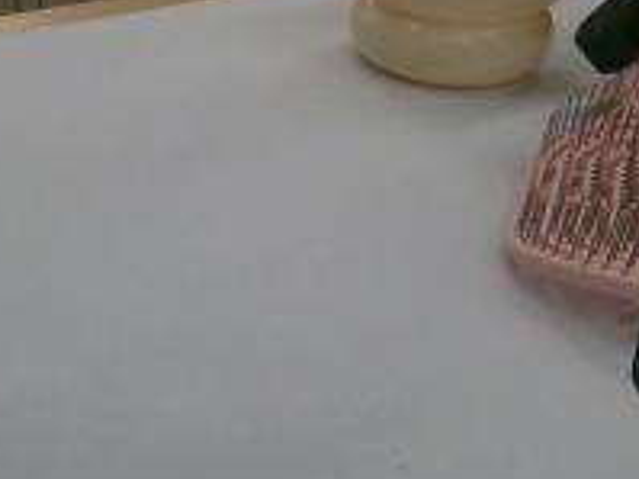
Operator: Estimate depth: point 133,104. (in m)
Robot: about 0.328 meters
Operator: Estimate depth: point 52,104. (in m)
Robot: about 0.322 meters
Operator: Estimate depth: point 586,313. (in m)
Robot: about 0.230 meters
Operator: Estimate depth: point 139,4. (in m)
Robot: about 0.502 meters
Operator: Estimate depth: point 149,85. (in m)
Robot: about 0.347 meters
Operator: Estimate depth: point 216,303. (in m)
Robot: about 0.216 meters
